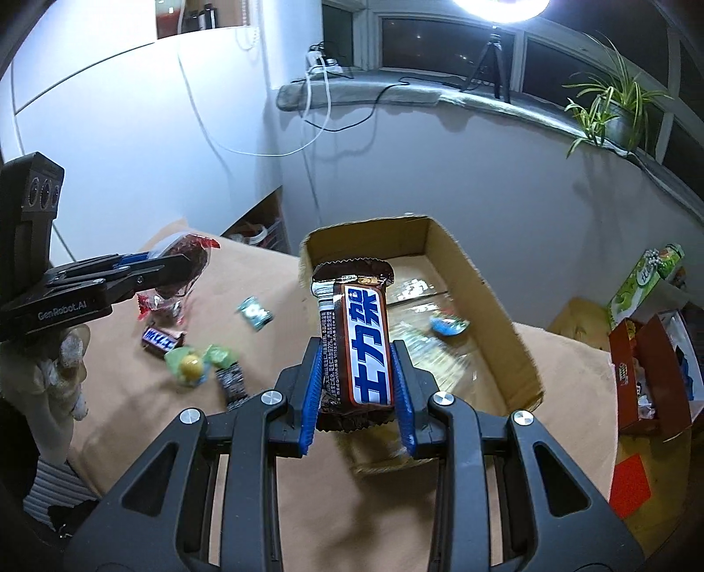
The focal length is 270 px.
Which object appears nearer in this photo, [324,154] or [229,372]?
[229,372]

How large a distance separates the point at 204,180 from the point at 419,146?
50.7 cm

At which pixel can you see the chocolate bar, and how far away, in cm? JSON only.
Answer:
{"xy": [361, 348], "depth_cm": 10.7}

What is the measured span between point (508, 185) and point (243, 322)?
599 mm

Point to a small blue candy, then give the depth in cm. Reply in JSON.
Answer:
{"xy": [449, 326], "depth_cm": 25.9}

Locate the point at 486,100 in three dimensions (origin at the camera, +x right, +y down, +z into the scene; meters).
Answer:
(0.279, -0.372, 0.430)

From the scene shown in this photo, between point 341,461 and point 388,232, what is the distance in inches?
10.47

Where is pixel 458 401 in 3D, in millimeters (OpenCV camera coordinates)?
(33, 40, 76)

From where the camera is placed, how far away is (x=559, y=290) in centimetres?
62.6

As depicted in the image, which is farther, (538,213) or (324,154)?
(324,154)

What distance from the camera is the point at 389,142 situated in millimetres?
589

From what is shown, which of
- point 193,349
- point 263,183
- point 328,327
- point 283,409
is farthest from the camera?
point 263,183

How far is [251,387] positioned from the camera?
9.62 inches

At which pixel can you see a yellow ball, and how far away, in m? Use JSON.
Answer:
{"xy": [192, 365], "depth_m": 0.235}

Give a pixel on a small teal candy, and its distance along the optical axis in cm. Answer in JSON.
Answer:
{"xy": [254, 313], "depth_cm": 30.4}

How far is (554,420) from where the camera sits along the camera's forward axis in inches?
7.67

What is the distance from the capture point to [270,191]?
2.559 ft

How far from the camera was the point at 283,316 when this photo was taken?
30.6cm

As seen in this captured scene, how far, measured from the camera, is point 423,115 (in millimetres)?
510

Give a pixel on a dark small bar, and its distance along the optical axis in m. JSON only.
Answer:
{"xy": [231, 381], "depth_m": 0.241}

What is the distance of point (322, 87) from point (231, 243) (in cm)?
44.9

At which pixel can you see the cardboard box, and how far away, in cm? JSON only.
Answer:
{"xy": [497, 317], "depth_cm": 23.1}

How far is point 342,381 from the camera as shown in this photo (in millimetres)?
101
